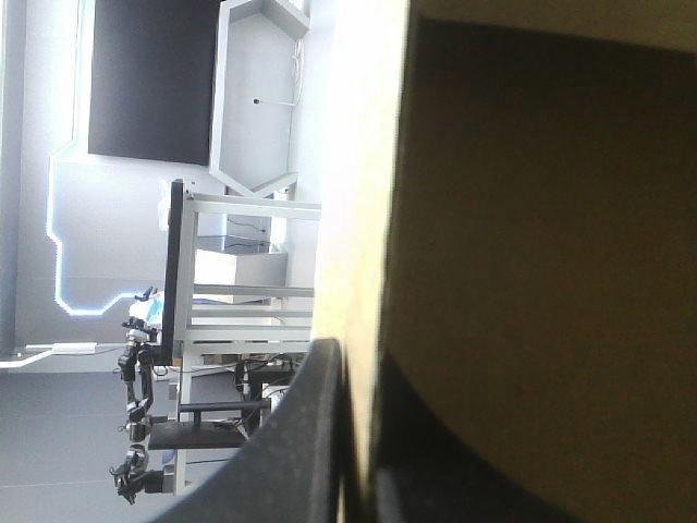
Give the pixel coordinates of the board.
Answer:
[545,218]

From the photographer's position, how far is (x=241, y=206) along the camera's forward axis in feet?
8.919

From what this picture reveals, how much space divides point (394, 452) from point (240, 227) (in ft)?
17.494

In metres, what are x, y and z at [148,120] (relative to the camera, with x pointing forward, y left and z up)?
(4.732, 1.706, 1.000)

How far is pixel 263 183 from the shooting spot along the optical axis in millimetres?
5188

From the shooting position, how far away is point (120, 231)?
4689 millimetres

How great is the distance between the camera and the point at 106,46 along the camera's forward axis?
15.223 ft

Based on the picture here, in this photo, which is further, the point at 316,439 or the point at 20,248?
the point at 20,248

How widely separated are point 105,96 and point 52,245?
4.394 feet

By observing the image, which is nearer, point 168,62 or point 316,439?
point 316,439

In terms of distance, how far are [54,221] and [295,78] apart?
2.496 meters

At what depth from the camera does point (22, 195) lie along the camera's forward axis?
450.0cm

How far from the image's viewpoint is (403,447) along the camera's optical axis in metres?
0.075

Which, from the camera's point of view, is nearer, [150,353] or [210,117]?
[150,353]

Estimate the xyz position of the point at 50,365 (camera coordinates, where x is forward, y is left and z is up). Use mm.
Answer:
(4192, 2260, -1009)

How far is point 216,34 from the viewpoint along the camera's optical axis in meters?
4.905

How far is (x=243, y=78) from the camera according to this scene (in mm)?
5093

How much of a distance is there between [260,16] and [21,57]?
207.0 cm
